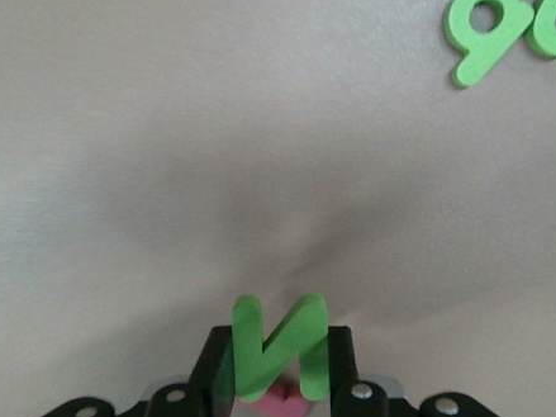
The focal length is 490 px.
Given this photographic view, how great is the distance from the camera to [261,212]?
0.18 m

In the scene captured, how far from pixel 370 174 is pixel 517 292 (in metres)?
0.07

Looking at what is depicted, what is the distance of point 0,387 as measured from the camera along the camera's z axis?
206 millimetres

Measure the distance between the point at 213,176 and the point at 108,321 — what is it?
0.07 m

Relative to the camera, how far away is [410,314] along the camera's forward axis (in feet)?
0.60

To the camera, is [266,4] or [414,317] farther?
[414,317]

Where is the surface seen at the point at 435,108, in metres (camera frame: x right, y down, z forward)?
(0.054, -0.035, 0.164)

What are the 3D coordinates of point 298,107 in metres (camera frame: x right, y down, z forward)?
(0.007, -0.035, 0.169)

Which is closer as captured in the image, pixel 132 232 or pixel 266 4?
pixel 266 4

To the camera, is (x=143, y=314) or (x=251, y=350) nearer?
(x=251, y=350)

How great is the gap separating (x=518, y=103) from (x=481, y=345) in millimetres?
90

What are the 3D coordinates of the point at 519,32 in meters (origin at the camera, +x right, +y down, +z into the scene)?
(0.078, -0.057, 0.149)

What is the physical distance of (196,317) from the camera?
19.1cm

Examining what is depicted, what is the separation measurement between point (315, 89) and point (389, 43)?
0.096ft

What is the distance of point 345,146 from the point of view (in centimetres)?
17.0

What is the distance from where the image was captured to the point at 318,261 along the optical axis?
0.18 meters

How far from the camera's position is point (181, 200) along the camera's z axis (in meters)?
0.18

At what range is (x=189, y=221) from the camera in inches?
7.18

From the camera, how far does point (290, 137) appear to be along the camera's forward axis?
0.17 meters

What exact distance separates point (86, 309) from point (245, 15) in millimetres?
125

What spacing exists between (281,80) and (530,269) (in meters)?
0.11
